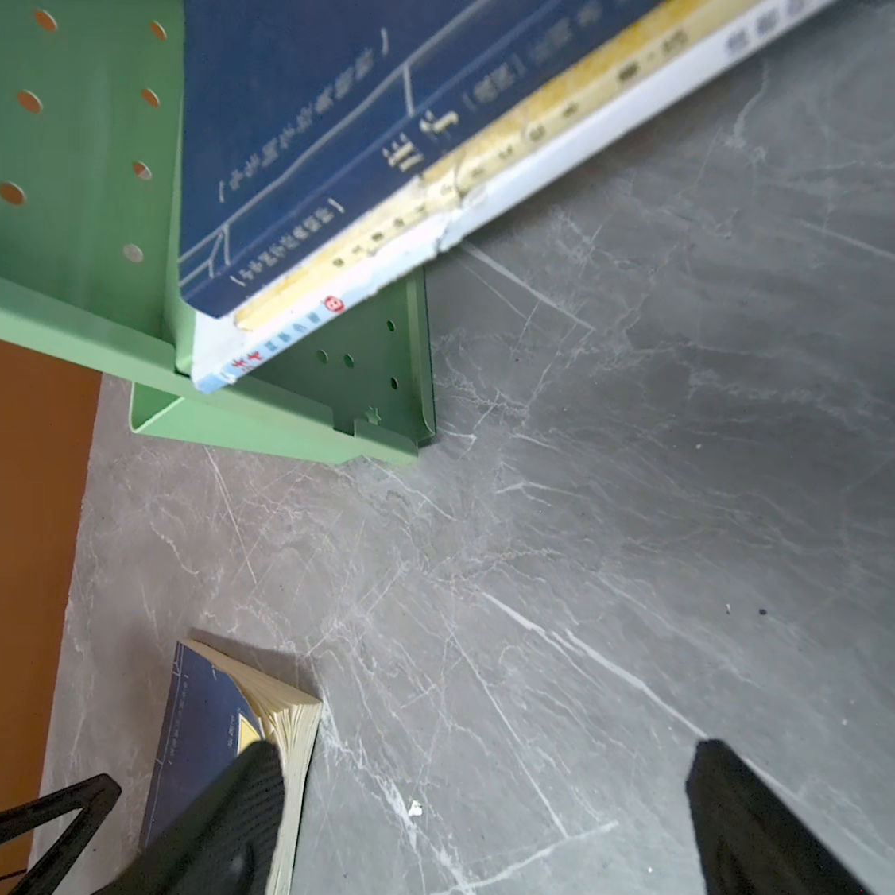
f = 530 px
Prompt: Horizontally speaking, is the pale book located at 563,141 right of the tool tip?
A: Yes B: No
Response: A

Prompt: How far into the scene is the pale book located at 563,141, counting from the camera?
A: 4.7 inches B: 3.3 inches
Response: B

Prompt: Along the tool's up/down axis, how far is the pale book located at 563,141 from the gripper's pointing line?
A: 3.7 inches up B: 3.7 inches down
Response: A

